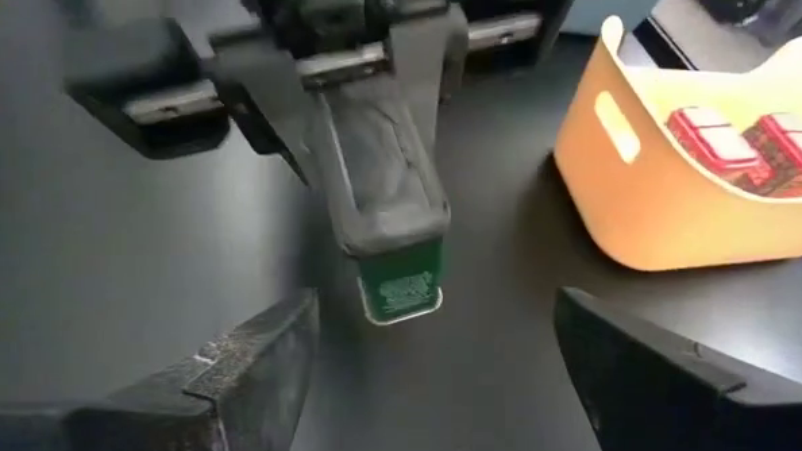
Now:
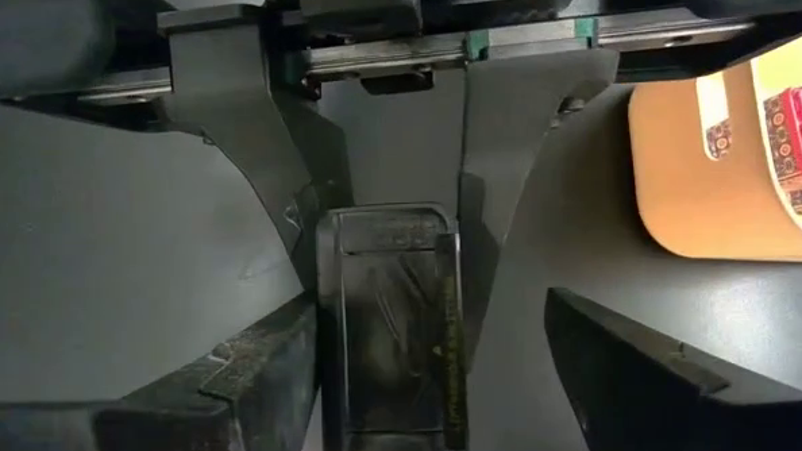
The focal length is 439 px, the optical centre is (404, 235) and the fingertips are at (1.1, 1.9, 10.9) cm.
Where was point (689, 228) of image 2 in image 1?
[642, 238]
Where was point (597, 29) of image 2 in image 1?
out of view
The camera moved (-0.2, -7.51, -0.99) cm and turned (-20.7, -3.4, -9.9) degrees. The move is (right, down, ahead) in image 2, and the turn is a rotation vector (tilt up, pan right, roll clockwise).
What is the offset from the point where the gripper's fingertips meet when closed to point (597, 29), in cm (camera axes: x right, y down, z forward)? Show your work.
Same point in image 1: out of view, so can't triangulate
Depth ≈ 9.3 cm
Right of the camera = (x - centre x) * depth / focal length = (597 - 404) * 9.3 / 439 = 4.1 cm
Down from the camera = (y - centre y) * depth / focal length = (29 - 235) * 9.3 / 439 = -4.4 cm
From the fingertips = (right, down, depth) - fingertips = (4.1, -4.4, 9.3) - (1.1, 1.9, 10.9) = (3.0, -6.3, -1.6) cm
Would closing now pinch that exact spot? no
